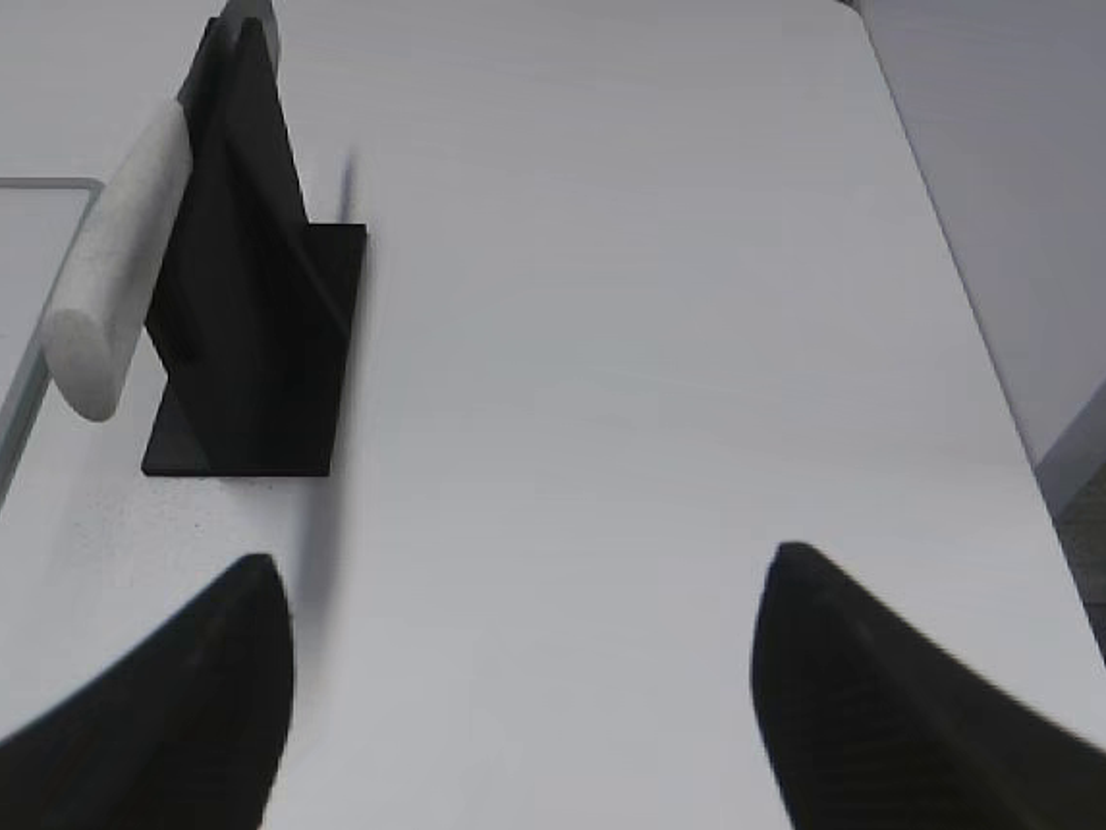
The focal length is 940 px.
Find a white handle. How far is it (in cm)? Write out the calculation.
Pixel: (103, 290)
Edge pixels: (74, 241), (158, 268)
Apparent size = √((158 - 74)² + (268 - 241)²) = 88 px
True size ≈ 2.5 cm
Distance from the camera = focal length × true size / apparent size = 940 × 2.5 / 88 = 26.7 cm
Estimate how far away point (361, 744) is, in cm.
33.7
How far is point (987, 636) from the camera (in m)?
0.366
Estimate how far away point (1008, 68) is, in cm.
44.1
